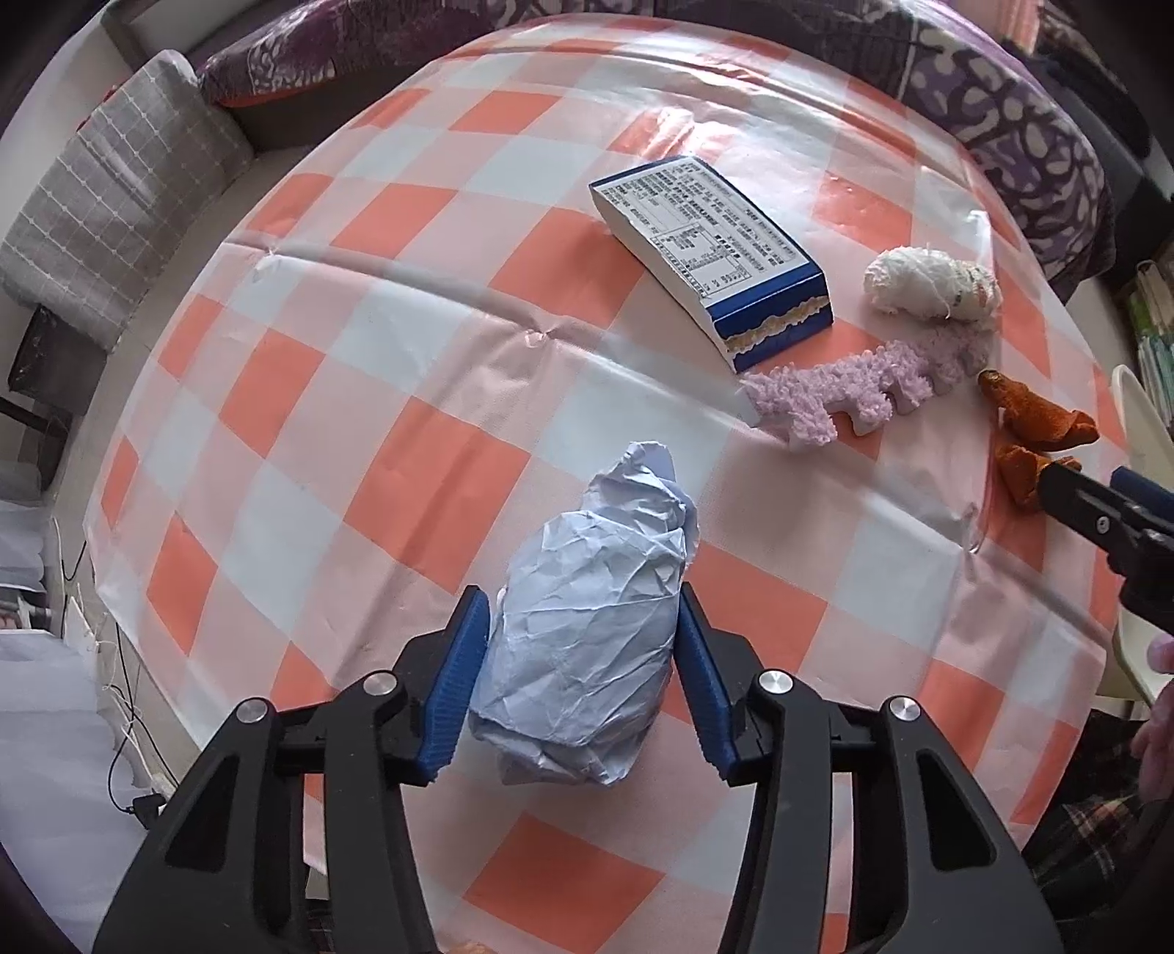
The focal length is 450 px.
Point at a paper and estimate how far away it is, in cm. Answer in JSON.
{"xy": [572, 680], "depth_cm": 9.2}
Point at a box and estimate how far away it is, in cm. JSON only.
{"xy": [756, 293], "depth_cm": 14.3}
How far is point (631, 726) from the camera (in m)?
0.094
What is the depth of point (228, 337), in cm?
19.1
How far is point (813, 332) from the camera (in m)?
0.155
